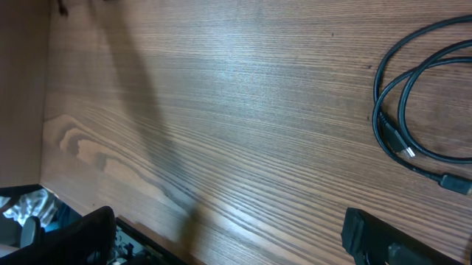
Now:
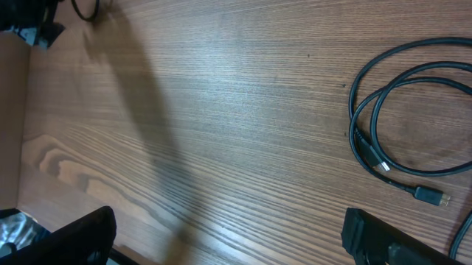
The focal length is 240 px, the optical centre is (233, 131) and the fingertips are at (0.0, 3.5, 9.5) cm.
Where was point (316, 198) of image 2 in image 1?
[333, 183]
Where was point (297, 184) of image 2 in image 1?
[315, 168]
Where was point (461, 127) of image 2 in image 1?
out of view
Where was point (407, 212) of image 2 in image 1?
[431, 200]
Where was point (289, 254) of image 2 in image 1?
[303, 238]
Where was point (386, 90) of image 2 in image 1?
[417, 73]
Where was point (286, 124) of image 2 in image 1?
[305, 107]
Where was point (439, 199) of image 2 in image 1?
[467, 189]
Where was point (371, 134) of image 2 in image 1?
[398, 119]
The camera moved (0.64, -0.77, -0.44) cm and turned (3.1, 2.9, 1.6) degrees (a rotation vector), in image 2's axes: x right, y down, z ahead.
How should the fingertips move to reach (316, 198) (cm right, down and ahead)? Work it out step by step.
Same point in image 1: (333, 183)
Lens distortion: small
With the camera's turn undone = (333, 183) rotated by (-3.1, -2.9, -1.6) degrees = (322, 193)
Disparity in x = 322 - 316 = 6 px, too small to triangulate
Depth ≈ 29.4 cm
Right of the camera = (x - centre x) * depth / focal length = (316 - 233) * 29.4 / 240 = 10.2 cm
Down from the camera = (y - centre y) * depth / focal length = (198 - 131) * 29.4 / 240 = 8.2 cm
From the fingertips = (right, down, depth) - fingertips = (10.2, 8.2, 29.4) - (0.0, 3.5, 9.5) = (10.2, 4.7, 19.9) cm
If I closed now, would that point be between the fingertips? no
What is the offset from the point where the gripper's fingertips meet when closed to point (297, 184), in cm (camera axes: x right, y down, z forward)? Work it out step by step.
Same point in image 1: (315, 168)
Lens distortion: small
With the camera's turn undone = (315, 168) rotated by (-3.1, -2.9, -1.6) degrees = (304, 179)
Disparity in x = 304 - 297 = 7 px, too small to triangulate
Depth ≈ 30.6 cm
Right of the camera = (x - centre x) * depth / focal length = (297 - 233) * 30.6 / 240 = 8.2 cm
Down from the camera = (y - centre y) * depth / focal length = (184 - 131) * 30.6 / 240 = 6.8 cm
From the fingertips = (right, down, depth) - fingertips = (8.2, 6.8, 30.6) - (0.0, 3.5, 9.5) = (8.2, 3.3, 21.1) cm
If I closed now, would that point be between the fingertips? no
